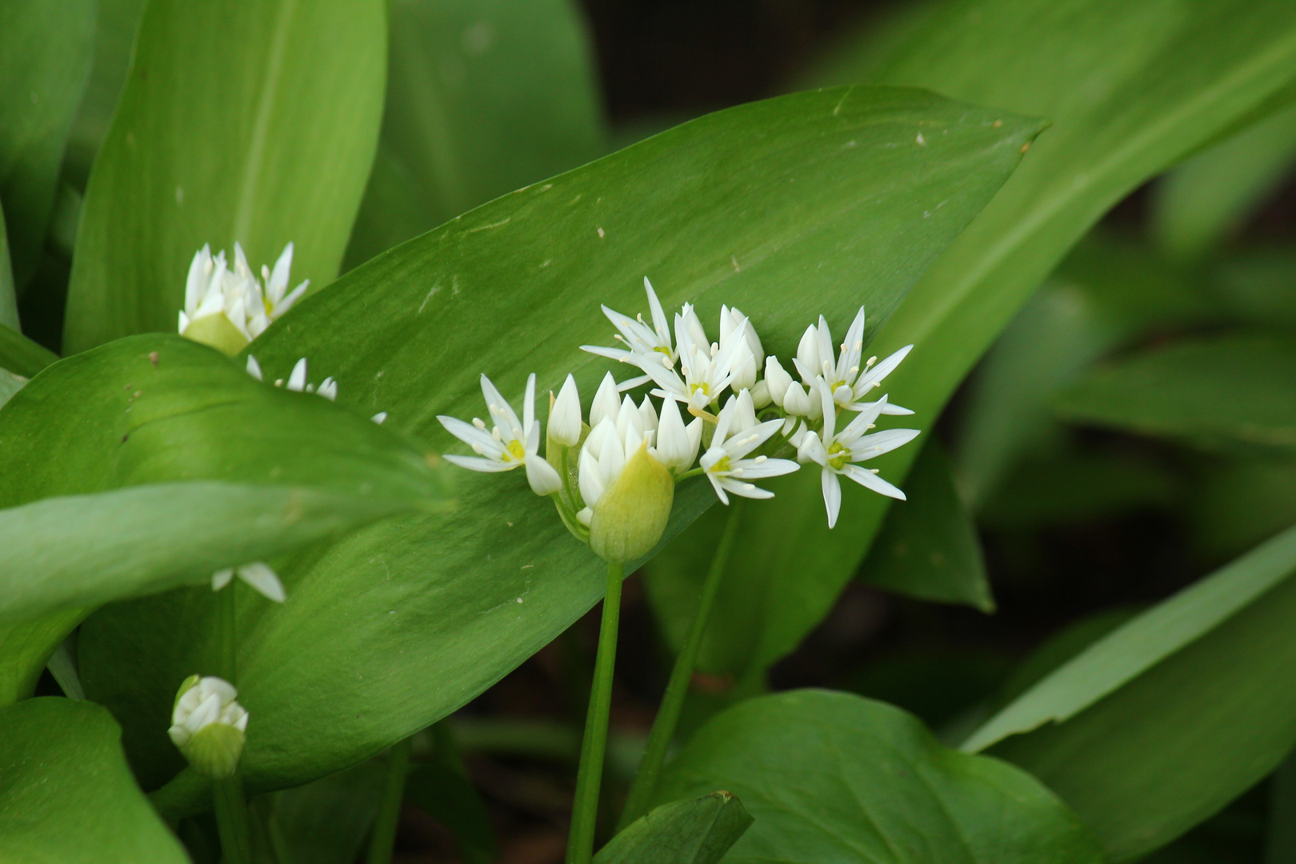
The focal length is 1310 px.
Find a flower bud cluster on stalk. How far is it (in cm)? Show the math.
Pixel: (714, 434)
Opposite edges: (446, 458), (909, 411)
Size in the image = √((909 − 446)² + (458 − 411)²) = 465 px
True size ≈ 6.3 cm
Depth = focal length × true size / size in the image = 1310 × 6.3 / 465 = 17.7 cm
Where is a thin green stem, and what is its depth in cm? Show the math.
Pixel: (679, 679)
Opposite edges: (620, 830), (739, 498)
Size in the image = √((739 − 620)² + (830 − 498)²) = 353 px
True size ≈ 5.3 cm
Depth = focal length × true size / size in the image = 1310 × 5.3 / 353 = 19.7 cm
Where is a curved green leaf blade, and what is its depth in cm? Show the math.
Pixel: (534, 315)
Opposite edges: (133, 755), (930, 95)
Size in the image = √((930 − 133)² + (755 − 95)²) = 1035 px
True size ≈ 15.1 cm
Depth = focal length × true size / size in the image = 1310 × 15.1 / 1035 = 19.1 cm
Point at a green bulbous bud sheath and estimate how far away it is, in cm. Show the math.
Pixel: (633, 510)
Opposite edges: (608, 560), (656, 458)
Size in the image = √((656 − 608)² + (560 − 458)²) = 113 px
True size ≈ 1.4 cm
Depth = focal length × true size / size in the image = 1310 × 1.4 / 113 = 16.2 cm
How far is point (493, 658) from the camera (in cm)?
18.3
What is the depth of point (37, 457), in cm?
17.0
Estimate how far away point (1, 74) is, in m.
0.230
